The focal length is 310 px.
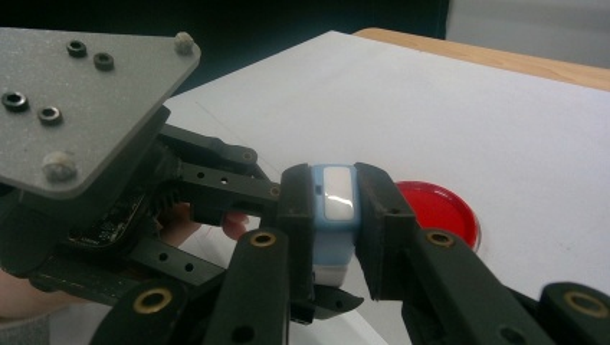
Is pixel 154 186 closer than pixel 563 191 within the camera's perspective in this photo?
Yes

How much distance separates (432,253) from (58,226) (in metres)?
0.11

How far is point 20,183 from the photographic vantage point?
62 millimetres

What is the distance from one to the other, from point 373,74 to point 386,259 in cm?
38.1

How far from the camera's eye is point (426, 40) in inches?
20.51

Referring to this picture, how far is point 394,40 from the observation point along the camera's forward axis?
1.775 feet

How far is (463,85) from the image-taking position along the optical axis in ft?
1.17

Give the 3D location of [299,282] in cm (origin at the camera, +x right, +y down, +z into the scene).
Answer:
(-0.1, 2.7, 7.7)

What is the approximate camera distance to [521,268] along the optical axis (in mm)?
187

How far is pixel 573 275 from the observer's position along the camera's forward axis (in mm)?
179

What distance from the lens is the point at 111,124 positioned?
2.89 inches

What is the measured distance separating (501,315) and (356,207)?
0.04m

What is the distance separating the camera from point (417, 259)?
6.6 cm

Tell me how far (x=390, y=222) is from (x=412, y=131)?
25.7 centimetres

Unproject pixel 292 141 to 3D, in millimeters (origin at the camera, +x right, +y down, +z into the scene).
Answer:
(-12, -32, 329)

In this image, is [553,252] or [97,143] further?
[553,252]

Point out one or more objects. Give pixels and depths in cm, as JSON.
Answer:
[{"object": "block", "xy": [334, 206], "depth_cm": 8.8}]

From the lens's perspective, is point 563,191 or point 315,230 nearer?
point 315,230
